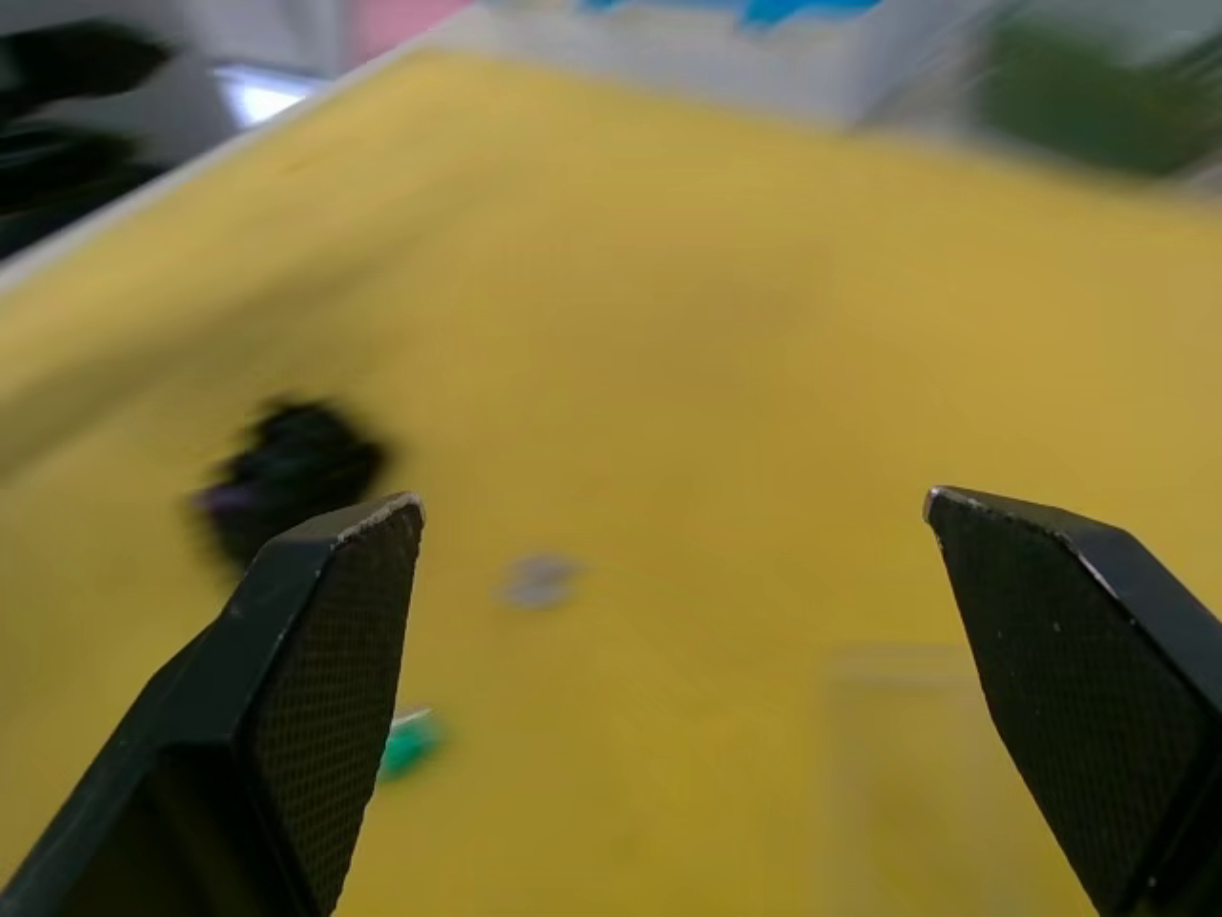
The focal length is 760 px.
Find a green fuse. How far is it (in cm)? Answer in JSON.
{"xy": [413, 736], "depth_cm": 21.8}
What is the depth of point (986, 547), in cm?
8.8
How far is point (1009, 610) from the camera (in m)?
0.084
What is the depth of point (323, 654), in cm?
6.8
